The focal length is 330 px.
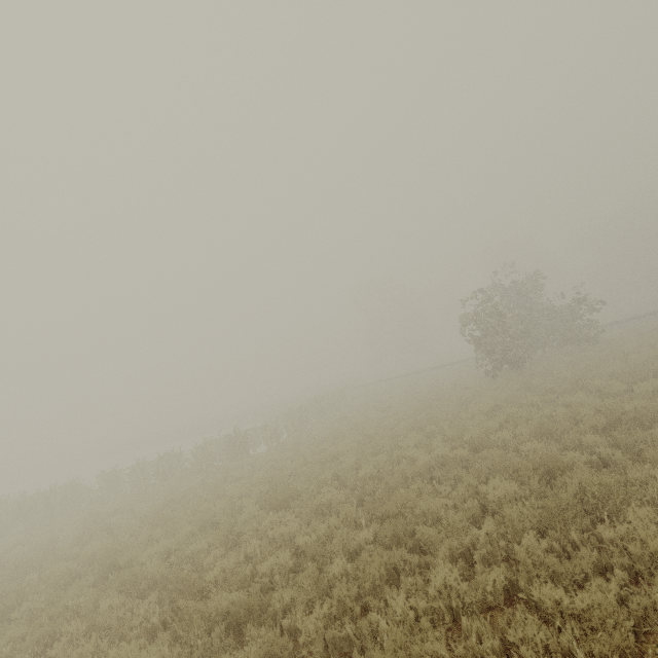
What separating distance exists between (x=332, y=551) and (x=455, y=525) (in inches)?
100

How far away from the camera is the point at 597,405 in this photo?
1040 centimetres

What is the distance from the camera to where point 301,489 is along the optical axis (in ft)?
34.9

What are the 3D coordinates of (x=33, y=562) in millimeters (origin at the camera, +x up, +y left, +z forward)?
(-7082, 8949, 9961)

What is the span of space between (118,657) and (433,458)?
8468 millimetres

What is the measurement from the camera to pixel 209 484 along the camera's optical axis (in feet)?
45.5

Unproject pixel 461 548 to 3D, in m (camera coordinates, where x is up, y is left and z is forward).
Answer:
(-3.76, -2.26, 5.63)

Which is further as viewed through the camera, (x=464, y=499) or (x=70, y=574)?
(x=70, y=574)

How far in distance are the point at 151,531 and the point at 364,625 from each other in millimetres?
8743

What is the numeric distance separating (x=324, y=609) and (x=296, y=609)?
1.99 ft

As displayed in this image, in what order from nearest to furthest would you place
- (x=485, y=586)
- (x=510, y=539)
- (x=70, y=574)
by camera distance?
(x=485, y=586) < (x=510, y=539) < (x=70, y=574)

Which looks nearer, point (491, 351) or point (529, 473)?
point (529, 473)

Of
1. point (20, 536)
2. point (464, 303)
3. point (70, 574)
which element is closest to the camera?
point (70, 574)

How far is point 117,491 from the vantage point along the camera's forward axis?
17.4m

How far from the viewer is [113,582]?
316 inches

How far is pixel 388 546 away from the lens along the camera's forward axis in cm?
607

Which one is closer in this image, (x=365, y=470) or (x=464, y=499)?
(x=464, y=499)

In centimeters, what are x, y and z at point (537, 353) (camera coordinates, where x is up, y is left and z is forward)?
(-188, -1619, 2558)
